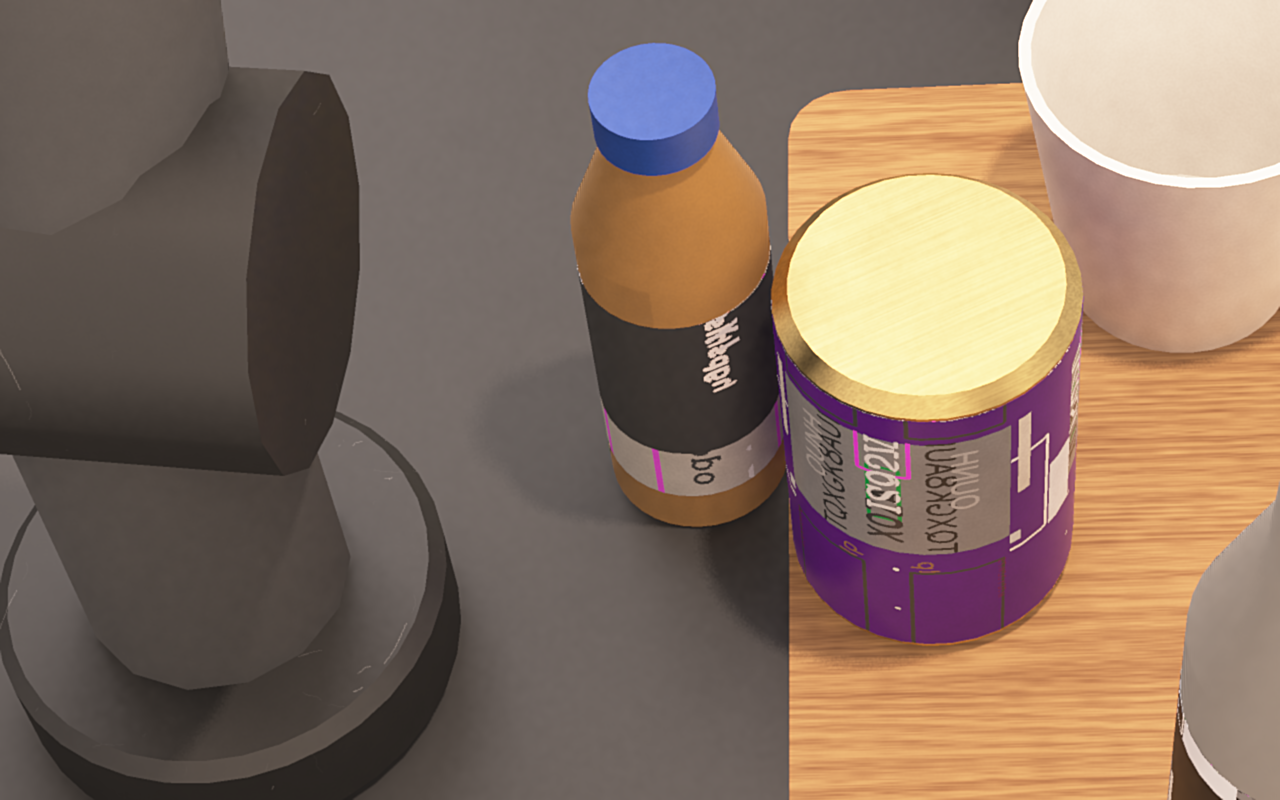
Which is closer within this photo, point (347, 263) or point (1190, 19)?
point (347, 263)

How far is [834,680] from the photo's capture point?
2.555ft

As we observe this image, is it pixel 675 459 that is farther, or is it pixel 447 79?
pixel 447 79

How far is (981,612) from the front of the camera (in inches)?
30.20

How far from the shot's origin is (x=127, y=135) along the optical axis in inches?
24.31

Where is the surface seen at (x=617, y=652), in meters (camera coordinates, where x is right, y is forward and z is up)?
(-0.006, 0.791, -0.066)

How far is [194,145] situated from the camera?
24.70 inches

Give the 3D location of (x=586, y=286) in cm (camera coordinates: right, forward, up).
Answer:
(-1.3, 74.6, 2.8)

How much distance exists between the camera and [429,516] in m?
0.782

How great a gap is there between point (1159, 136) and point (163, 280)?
340 millimetres

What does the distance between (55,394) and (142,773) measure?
0.144 m

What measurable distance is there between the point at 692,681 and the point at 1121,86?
206 millimetres

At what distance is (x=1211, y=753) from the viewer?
0.623 m

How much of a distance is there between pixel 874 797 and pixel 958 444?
10.6 centimetres

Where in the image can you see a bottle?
(678,293)

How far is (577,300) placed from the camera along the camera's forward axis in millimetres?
861

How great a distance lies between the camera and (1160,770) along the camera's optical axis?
29.73 inches

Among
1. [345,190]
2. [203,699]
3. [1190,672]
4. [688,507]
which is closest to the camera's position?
[1190,672]
